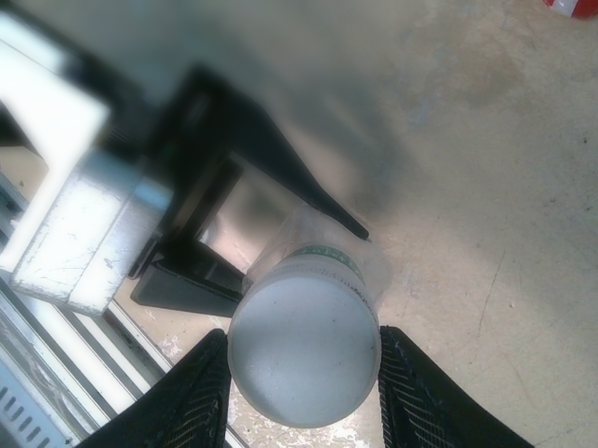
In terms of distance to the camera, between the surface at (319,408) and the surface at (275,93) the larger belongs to the surface at (275,93).
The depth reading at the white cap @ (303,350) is 9 centimeters.
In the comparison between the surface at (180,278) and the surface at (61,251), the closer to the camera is the surface at (61,251).
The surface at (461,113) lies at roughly 24 centimeters from the camera.
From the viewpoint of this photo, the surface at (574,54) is 23 centimeters away.
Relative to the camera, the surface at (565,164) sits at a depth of 23 centimeters.
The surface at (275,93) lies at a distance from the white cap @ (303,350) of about 21 centimeters.
